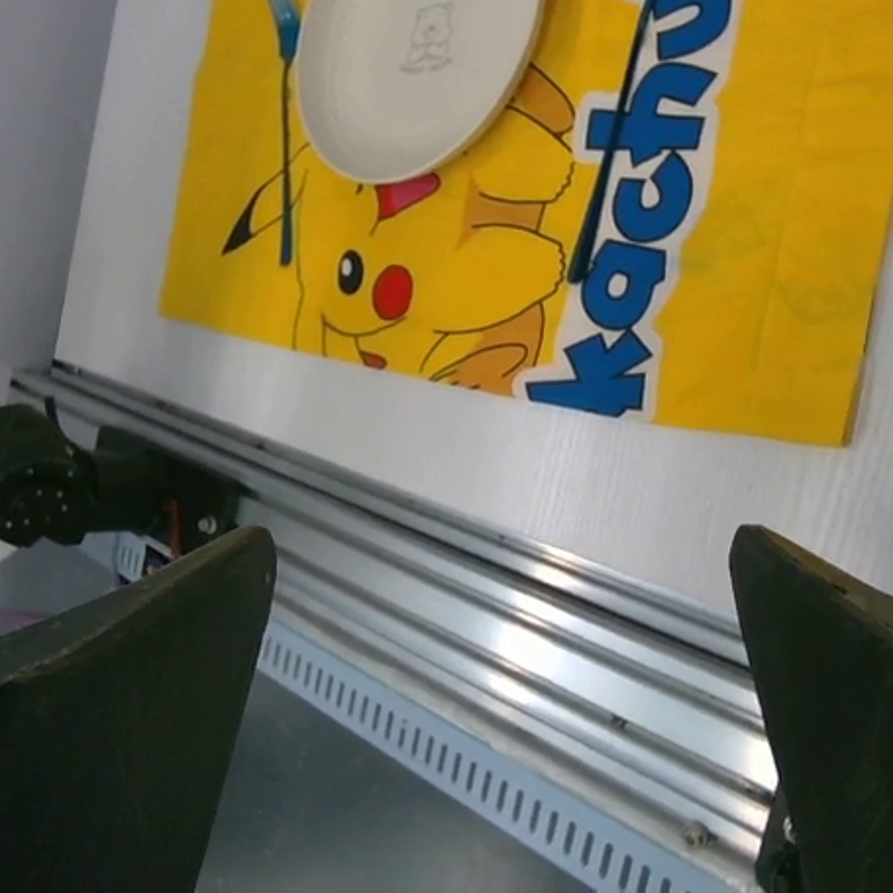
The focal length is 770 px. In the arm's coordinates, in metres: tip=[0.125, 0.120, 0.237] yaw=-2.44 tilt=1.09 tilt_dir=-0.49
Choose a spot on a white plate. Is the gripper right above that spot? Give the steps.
White plate: at (417, 38)
Where the gripper would land: (804, 517)
Error right in the picture ≈ -0.227 m
Error up in the picture ≈ 0.298 m
Picture right, in the arm's axes = (cos(yaw), sin(yaw)) = (cos(-2.44), sin(-2.44)) = (-0.764, -0.645)
Picture up, in the arm's axes = (-sin(yaw), cos(yaw)) = (0.645, -0.764)
Move = error right · picture right + error up · picture up = -0.227 · (-0.764, -0.645) + 0.298 · (0.645, -0.764) = (0.366, -0.081) m
Goal = tip + move = (0.125, 0.120) + (0.366, -0.081) = (0.491, 0.039) m
Distance to move = √(0.366² + (-0.081)²) = 0.375 m
Lined up (within 0.02 m)? 0.375 ≥ 0.02, so no
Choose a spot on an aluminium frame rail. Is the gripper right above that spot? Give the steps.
Aluminium frame rail: at (601, 682)
Where the gripper would land: (804, 517)
Error right in the picture ≈ -0.104 m
Error up in the picture ≈ -0.085 m
Picture right, in the arm's axes = (cos(yaw), sin(yaw)) = (cos(-2.44), sin(-2.44)) = (-0.764, -0.645)
Picture up, in the arm's axes = (-sin(yaw), cos(yaw)) = (0.645, -0.764)
Move = error right · picture right + error up · picture up = -0.104 · (-0.764, -0.645) + (-0.085) · (0.645, -0.764) = (0.025, 0.132) m
Goal = tip + move = (0.125, 0.120) + (0.025, 0.132) = (0.150, 0.252) m
Distance to move = √(0.025² + 0.132²) = 0.134 m
Lined up (within 0.02 m)? 0.134 ≥ 0.02, so no
